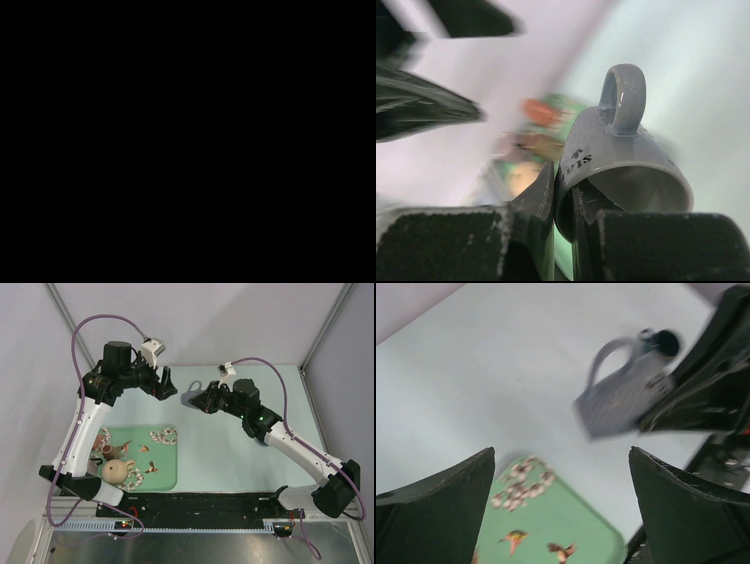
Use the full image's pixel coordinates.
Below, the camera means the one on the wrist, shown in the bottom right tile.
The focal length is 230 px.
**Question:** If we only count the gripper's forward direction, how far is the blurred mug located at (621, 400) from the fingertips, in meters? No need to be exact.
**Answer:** I'd say 0.07 meters.

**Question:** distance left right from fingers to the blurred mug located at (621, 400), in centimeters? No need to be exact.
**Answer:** Close to 5 centimeters to the right.

